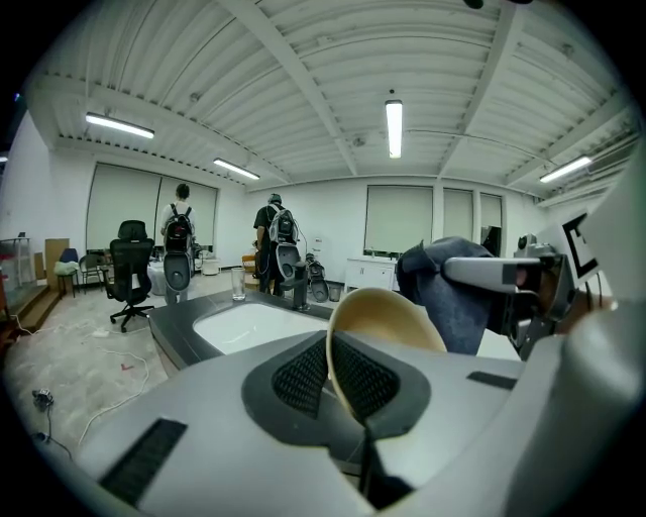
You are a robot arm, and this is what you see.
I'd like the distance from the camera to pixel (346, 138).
2.275 meters.
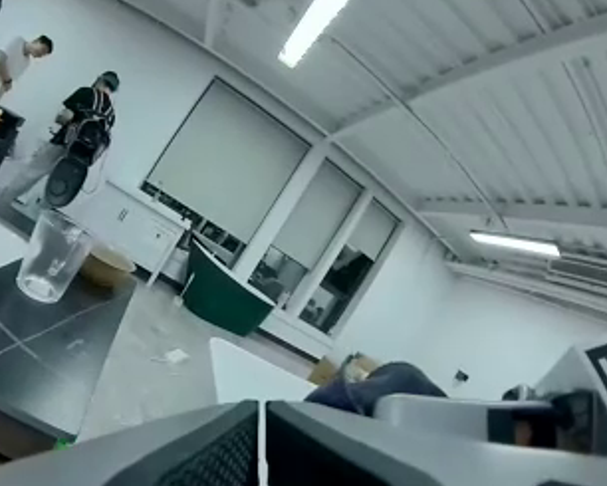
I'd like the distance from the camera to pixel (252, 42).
3.047 meters.
